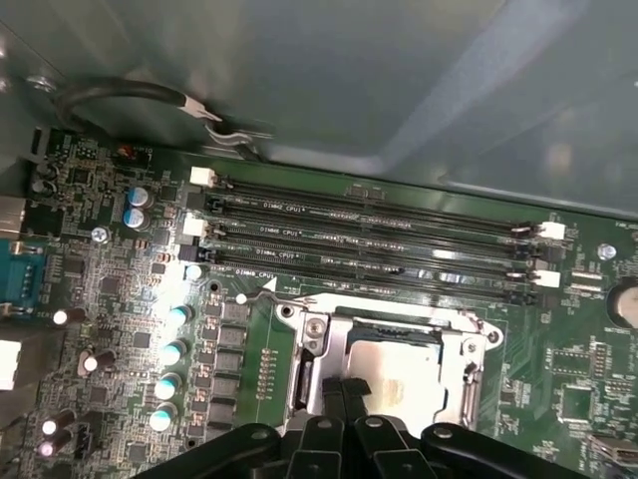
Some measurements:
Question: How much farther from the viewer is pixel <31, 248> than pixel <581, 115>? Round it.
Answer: 7 cm.

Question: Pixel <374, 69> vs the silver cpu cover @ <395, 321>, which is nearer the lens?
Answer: Pixel <374, 69>.

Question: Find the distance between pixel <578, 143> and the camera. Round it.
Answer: 11 cm.

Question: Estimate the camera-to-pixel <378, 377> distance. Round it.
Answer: 17 cm.

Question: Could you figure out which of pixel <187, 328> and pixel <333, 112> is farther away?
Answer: Pixel <187, 328>.

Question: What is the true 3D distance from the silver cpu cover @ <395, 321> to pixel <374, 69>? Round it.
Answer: 11 cm.

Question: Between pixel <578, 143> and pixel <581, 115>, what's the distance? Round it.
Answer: 2 cm.

